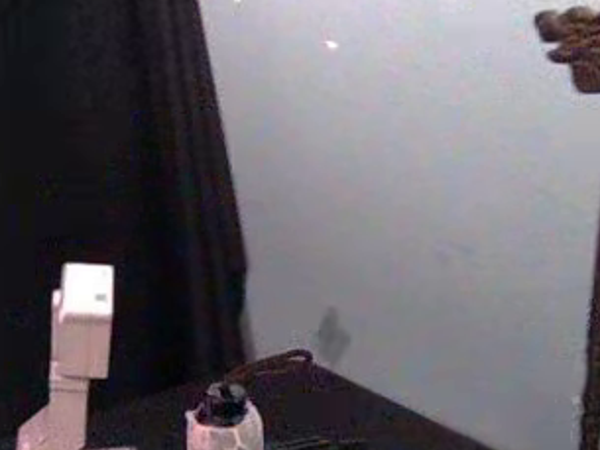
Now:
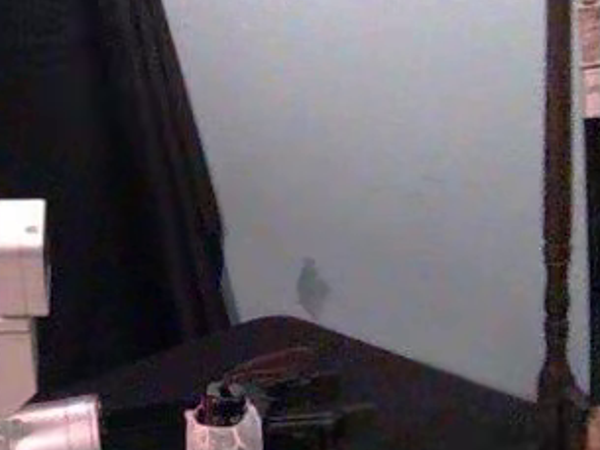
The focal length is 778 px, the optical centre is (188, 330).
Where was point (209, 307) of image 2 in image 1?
[227, 344]
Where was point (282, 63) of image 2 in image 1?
[324, 117]
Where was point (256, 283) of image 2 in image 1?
[275, 324]
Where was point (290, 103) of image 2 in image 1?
[328, 155]
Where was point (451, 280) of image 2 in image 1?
[476, 345]
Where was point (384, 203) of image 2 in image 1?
[415, 263]
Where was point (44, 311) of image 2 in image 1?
[103, 374]
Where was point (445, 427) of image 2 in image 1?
out of view
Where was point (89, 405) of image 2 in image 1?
out of view
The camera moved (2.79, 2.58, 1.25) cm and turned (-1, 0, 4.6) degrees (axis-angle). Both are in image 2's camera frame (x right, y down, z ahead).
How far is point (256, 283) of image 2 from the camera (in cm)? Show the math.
Same point in image 1: (275, 324)
Lens distortion: small
Without the rotation = (275, 324) rotated by (1, 0, -4.6) degrees = (274, 303)
Shift in y = 303 - 283 = 20 px
Pixels from centre = 303 - 330 = -27 px
Depth = (focal length * move down - pixels from centre * move ahead) / shift = (778 * 2.58 - (-27) * 1.25) / 20 = (2007.24 - (-33.75)) / 20 = 2040.99 / 20 = 102.0 cm
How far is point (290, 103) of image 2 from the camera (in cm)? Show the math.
Same point in image 1: (328, 155)
Lens distortion: small
Without the rotation = (328, 155) rotated by (1, 0, -4.6) degrees = (313, 130)
Shift in y = 130 - 103 = 27 px
Pixels from centre = 130 - 330 = -200 px
Depth = (focal length * move down - pixels from centre * move ahead) / shift = (778 * 2.58 - (-200) * 1.25) / 27 = (2007.24 - (-250)) / 27 = 2257.24 / 27 = 83.6 cm
